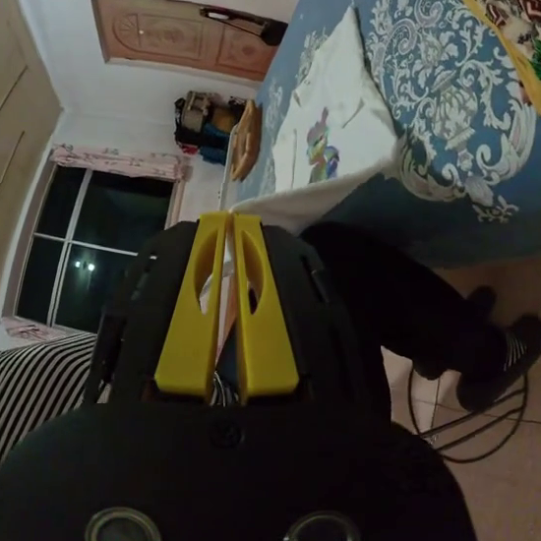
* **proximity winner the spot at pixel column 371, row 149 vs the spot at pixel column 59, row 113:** spot at pixel column 371, row 149
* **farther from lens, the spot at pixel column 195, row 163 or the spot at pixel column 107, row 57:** spot at pixel column 195, row 163
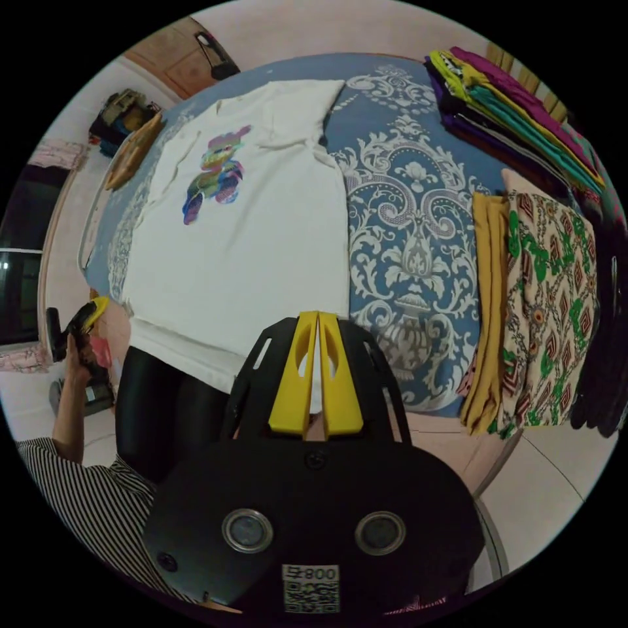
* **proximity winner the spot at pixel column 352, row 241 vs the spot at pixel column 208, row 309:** spot at pixel column 352, row 241
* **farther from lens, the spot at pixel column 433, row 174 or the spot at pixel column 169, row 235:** spot at pixel column 169, row 235
